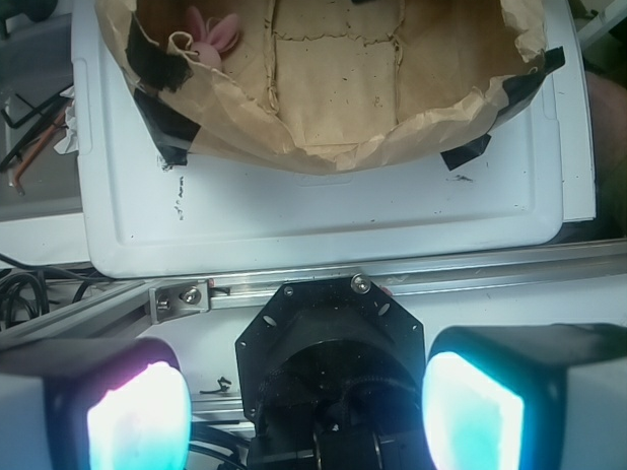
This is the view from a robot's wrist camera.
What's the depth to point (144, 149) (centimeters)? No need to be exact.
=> 25 centimeters
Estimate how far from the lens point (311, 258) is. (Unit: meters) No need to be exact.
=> 0.25 meters
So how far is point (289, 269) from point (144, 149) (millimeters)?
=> 144 millimeters
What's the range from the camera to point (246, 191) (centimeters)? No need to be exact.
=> 25 centimeters
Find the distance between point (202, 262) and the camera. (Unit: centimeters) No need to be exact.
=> 25 centimeters
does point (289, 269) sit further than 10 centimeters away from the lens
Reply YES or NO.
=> YES
